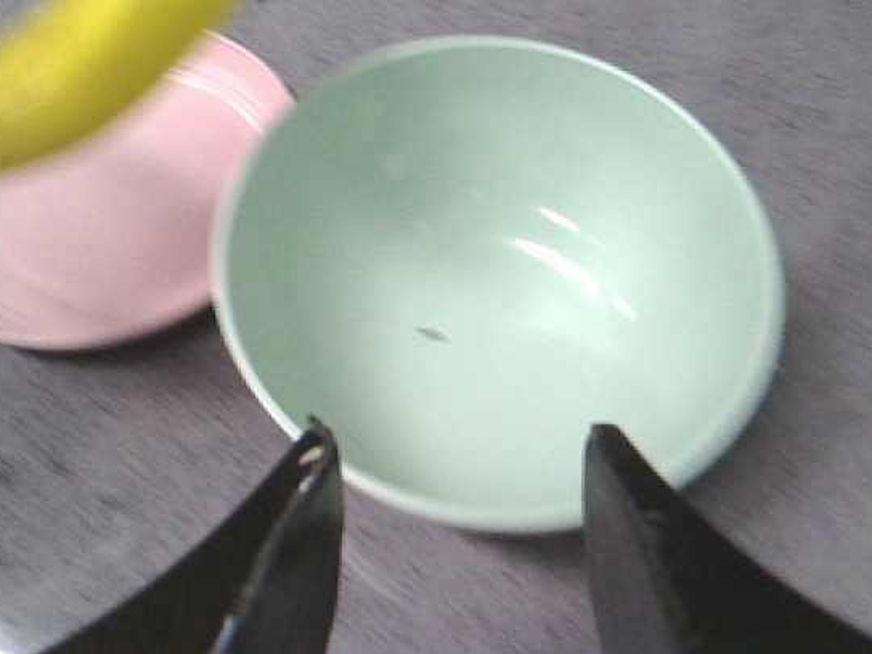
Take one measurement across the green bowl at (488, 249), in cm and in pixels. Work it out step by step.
Real span ~ 20.1 cm
Edges: (289, 115), (717, 455)
Apparent span = sqrt((717 - 289)**2 + (455 - 115)**2) = 547 px
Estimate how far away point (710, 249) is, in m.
0.301
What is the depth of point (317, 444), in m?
0.106
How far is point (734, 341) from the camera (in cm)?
27.1
